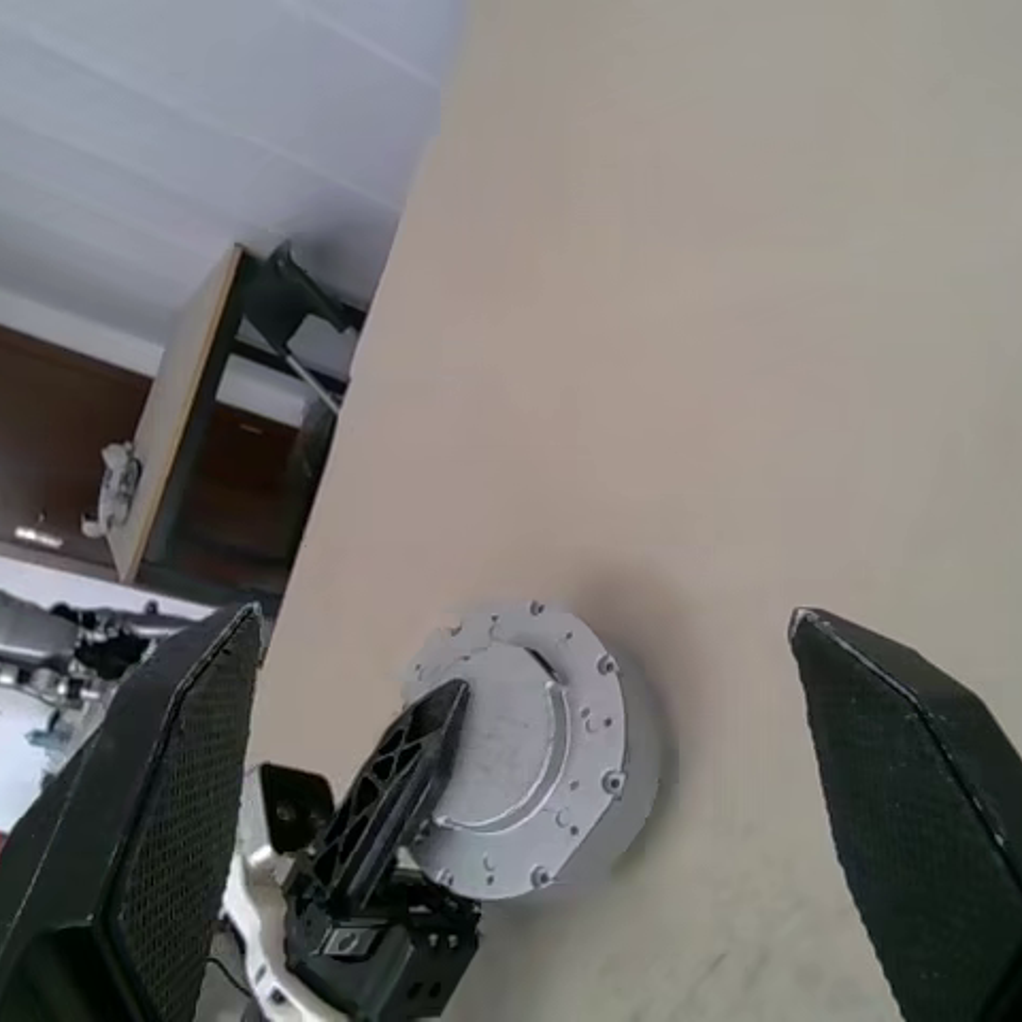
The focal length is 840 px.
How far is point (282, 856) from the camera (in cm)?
27.5
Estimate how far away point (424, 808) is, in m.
0.25
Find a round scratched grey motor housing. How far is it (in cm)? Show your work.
Pixel: (552, 788)
Endpoints: (527, 603), (539, 890)
Size in the image = √((539 − 527)² + (890 − 603)²) = 287 px
Physical size ≈ 8.5 cm
Distance from the camera = focal length × physical size / size in the image = 840 × 8.5 / 287 = 24.9 cm
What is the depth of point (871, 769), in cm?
8.4
